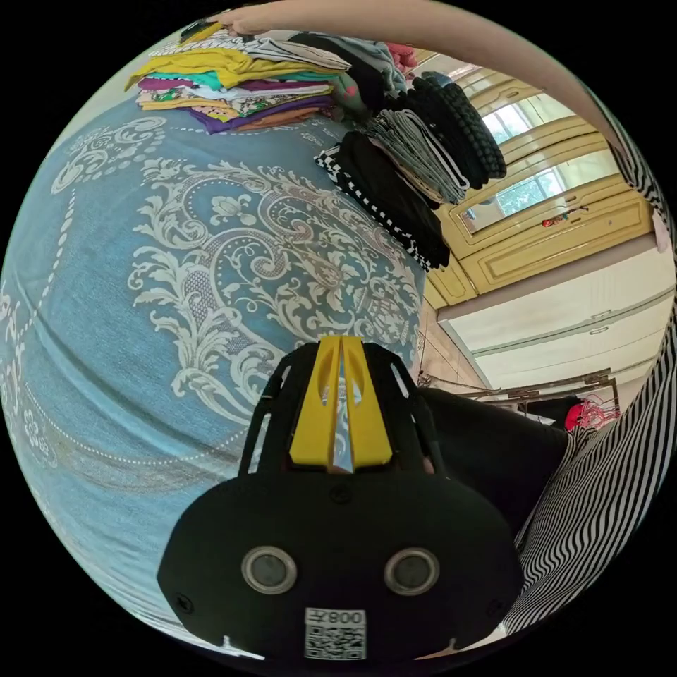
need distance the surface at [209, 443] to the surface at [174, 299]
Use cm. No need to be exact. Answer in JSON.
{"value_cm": 21}
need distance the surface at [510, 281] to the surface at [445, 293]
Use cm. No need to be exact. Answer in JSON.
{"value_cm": 89}
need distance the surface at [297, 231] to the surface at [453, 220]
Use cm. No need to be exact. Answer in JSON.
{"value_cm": 186}
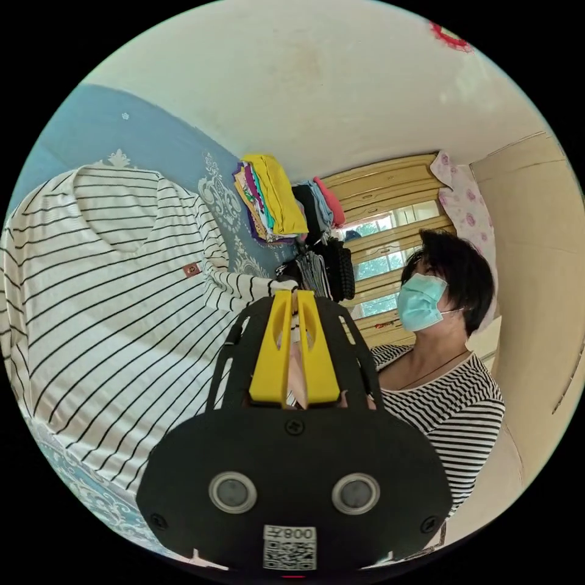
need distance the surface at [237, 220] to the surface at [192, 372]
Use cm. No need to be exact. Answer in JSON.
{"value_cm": 85}
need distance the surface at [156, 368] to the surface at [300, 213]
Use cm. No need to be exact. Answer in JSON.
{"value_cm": 141}
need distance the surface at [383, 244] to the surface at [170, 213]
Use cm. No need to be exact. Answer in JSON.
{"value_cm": 247}
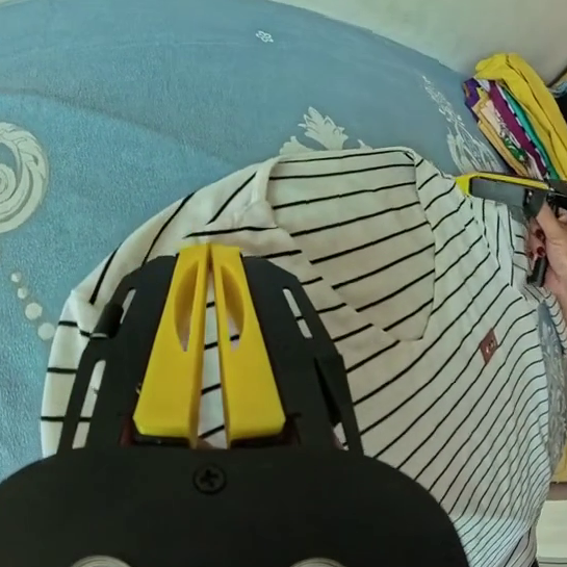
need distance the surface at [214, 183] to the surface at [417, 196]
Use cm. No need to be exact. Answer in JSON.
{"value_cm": 37}
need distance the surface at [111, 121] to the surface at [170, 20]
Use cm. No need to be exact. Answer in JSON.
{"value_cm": 29}
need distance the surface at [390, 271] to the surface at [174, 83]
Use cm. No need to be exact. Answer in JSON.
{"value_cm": 40}
